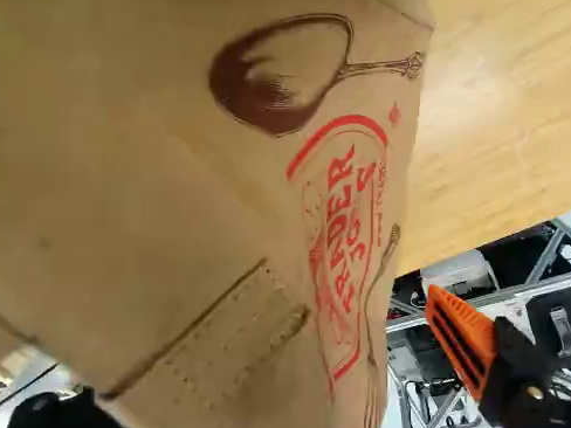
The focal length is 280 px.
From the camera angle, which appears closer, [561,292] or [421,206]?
[421,206]

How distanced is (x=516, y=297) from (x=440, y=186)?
1.438 feet

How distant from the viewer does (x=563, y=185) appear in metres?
0.29

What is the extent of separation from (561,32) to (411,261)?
0.953 feet

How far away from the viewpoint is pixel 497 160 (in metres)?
0.30

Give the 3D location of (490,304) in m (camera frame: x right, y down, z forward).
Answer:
(0.456, 0.201, 0.562)

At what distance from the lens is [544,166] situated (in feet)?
0.95

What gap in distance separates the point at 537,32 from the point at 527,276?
0.63m

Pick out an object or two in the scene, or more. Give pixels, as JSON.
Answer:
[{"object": "bag", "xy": [143, 160]}]

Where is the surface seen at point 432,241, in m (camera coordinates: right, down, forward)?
(0.200, 0.037, 0.359)

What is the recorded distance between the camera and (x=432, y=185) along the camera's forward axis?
1.075ft

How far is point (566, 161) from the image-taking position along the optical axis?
0.921ft

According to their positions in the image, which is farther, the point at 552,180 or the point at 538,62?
the point at 552,180

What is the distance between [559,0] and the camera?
22.8 cm

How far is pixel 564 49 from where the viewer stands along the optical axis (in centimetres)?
24.2

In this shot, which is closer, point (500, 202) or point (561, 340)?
point (500, 202)

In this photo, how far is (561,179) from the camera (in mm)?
290

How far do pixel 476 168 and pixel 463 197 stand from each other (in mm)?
37
